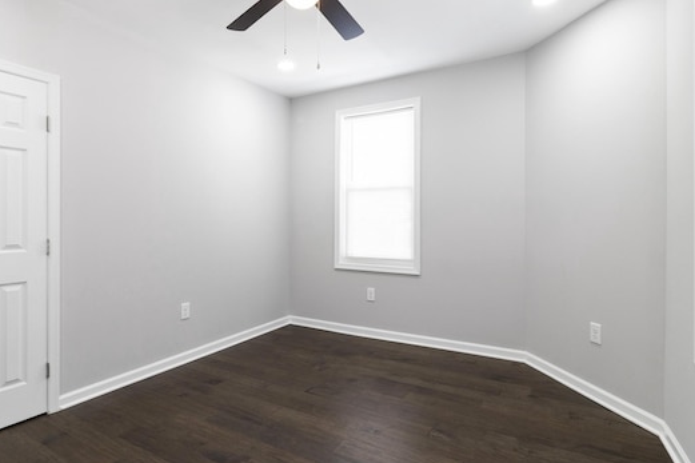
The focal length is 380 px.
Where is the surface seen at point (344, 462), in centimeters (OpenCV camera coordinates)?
(-2, 117, 189)

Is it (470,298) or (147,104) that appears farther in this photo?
(470,298)

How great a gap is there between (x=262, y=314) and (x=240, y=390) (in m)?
1.44

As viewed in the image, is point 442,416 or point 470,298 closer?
point 442,416

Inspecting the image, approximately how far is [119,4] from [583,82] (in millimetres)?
3209

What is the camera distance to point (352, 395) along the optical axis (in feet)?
8.73

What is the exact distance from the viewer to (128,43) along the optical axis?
2788 millimetres

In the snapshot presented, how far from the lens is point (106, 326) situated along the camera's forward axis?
8.63ft

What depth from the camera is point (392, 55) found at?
338cm

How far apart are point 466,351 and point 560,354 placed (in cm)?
83

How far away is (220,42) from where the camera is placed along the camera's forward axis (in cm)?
301

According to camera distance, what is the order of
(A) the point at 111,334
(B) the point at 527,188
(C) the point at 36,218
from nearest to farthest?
1. (C) the point at 36,218
2. (A) the point at 111,334
3. (B) the point at 527,188

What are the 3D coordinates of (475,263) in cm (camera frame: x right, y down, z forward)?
(116, 30, 356)

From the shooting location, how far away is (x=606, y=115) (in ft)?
8.69

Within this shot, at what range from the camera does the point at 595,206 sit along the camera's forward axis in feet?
8.91

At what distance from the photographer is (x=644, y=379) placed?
7.74 feet

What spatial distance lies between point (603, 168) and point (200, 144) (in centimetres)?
313

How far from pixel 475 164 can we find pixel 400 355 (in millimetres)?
1878

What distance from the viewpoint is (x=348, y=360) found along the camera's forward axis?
333 cm

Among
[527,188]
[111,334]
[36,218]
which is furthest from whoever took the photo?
[527,188]

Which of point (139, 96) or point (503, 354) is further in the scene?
point (503, 354)

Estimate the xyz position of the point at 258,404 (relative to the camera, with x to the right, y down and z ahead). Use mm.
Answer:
(-604, 1164, 2482)

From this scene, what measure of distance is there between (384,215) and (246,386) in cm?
218
